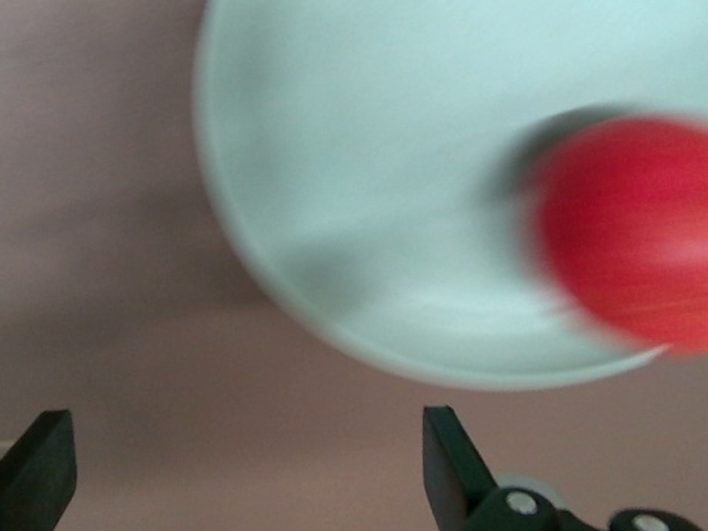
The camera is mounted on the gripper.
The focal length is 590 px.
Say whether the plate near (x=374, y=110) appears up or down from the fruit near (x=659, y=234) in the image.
Up.

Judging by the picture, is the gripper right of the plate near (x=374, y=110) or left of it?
Left.

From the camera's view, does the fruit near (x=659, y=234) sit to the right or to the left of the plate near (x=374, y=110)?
Right.

